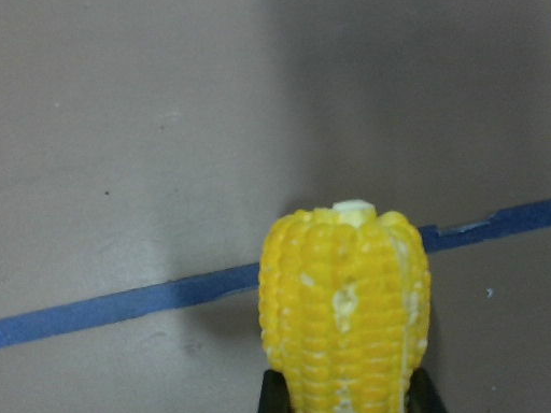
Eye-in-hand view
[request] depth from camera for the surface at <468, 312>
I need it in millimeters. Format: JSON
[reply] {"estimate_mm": 178}
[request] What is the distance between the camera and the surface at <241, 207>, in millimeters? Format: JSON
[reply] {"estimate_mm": 175}
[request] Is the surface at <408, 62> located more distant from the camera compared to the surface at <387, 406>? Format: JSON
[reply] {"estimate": true}
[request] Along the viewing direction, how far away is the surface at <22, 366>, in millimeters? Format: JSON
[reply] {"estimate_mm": 178}
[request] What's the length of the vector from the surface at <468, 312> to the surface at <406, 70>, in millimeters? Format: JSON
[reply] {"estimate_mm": 90}
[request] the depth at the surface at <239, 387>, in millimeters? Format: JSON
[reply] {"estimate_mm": 178}
